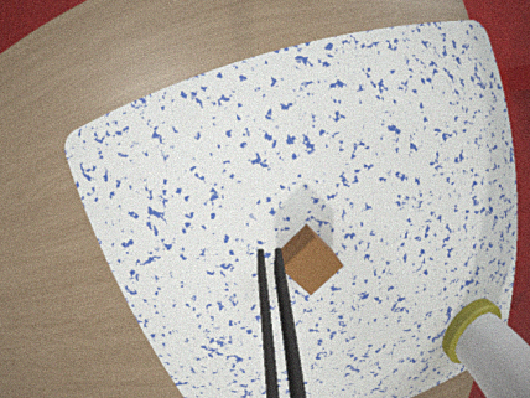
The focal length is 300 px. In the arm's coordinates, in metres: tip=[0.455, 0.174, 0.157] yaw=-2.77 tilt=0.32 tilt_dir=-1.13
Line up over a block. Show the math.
Block: at (310, 259)
Where the gripper would land: (259, 204)
Offset right in the image ≈ 0.037 m
Offset up in the image ≈ -0.036 m
Image right, in the arm's axes = (cos(yaw), sin(yaw)) = (cos(-2.77), sin(-2.77)) = (-0.932, -0.363)
Image up, in the arm's axes = (-sin(yaw), cos(yaw)) = (0.363, -0.932)
Move = offset right * image right + offset up * image up = 0.037 * (-0.932, -0.363) + (-0.036) * (0.363, -0.932) = (-0.048, 0.020) m
Goal = tip + move = (0.455, 0.174) + (-0.048, 0.020) = (0.407, 0.194) m
Length of the move = sqrt((-0.048)^2 + 0.020^2) = 0.052 m
Lined up before the move (within 0.02 m)? 0.052 >= 0.02, so no
